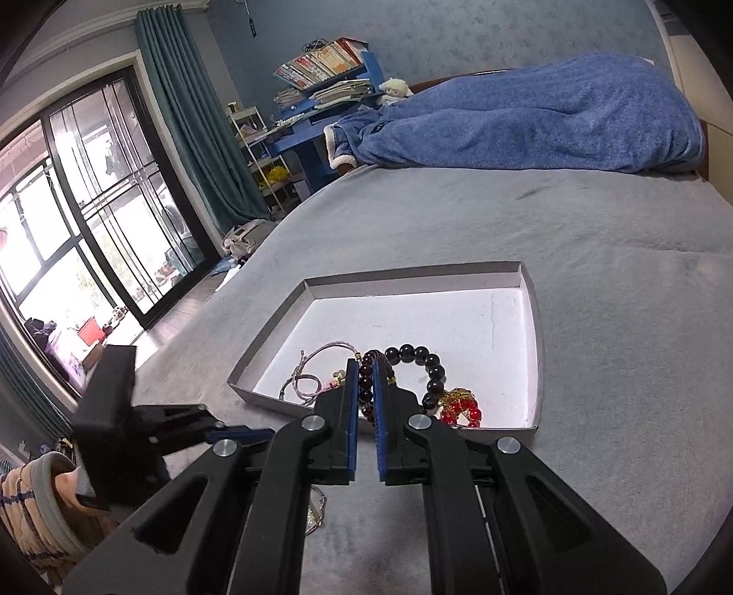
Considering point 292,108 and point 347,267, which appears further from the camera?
point 292,108

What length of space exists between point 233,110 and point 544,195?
2290mm

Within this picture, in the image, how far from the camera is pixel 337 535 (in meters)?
0.149

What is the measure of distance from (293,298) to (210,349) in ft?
0.566

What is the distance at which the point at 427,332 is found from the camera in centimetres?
28.6

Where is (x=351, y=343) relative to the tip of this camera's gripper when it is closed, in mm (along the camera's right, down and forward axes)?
(-15, 12, 185)

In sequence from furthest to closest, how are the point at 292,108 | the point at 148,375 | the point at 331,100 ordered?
the point at 292,108, the point at 331,100, the point at 148,375

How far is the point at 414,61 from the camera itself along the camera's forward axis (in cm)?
120.5

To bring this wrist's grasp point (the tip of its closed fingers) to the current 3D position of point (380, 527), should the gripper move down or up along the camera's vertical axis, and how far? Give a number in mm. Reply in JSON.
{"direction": "down", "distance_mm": 122}

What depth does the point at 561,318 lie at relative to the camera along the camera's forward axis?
0.234 metres

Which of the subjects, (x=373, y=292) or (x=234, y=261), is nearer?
(x=373, y=292)

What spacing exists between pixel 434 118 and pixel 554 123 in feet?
1.392

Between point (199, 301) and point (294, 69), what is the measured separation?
64.64 inches

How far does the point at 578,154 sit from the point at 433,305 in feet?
2.359

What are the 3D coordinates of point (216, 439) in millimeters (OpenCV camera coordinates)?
(-120, 114, 186)

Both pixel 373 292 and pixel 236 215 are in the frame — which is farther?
pixel 236 215

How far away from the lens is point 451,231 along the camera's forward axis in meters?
0.452

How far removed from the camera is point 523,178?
56.7 centimetres

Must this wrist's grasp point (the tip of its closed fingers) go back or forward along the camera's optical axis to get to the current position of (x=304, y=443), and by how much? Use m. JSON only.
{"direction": "back", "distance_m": 0.060}

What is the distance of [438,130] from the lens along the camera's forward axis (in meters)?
0.813

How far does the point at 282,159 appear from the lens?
2098mm

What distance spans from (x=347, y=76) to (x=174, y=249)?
5.754 ft

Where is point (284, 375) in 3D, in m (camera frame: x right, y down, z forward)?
(-0.090, 0.087, 0.306)

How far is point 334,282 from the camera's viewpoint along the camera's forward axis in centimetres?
38.2

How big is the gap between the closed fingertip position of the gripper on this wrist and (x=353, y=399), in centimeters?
3.8

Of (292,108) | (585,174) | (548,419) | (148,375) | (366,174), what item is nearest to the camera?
(548,419)

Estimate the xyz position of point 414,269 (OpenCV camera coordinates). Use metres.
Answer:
(0.060, -0.035, 0.326)
